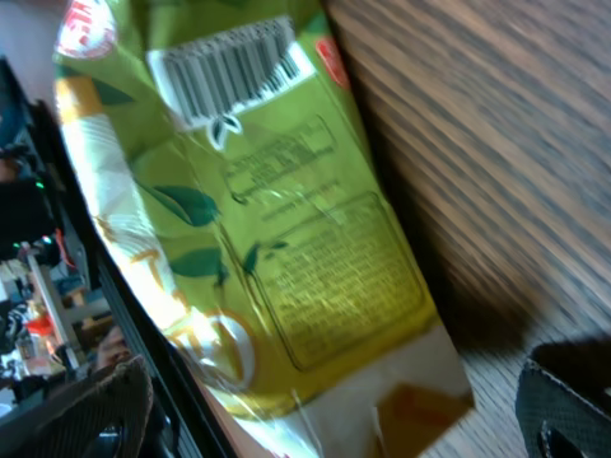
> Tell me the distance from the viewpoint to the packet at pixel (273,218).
9.2 centimetres.
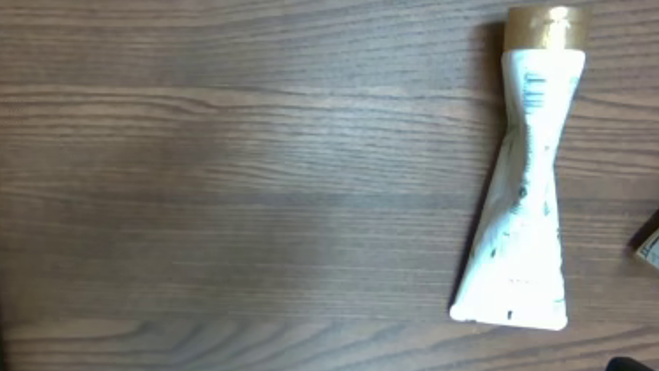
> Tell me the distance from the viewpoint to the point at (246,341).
40.0 centimetres.
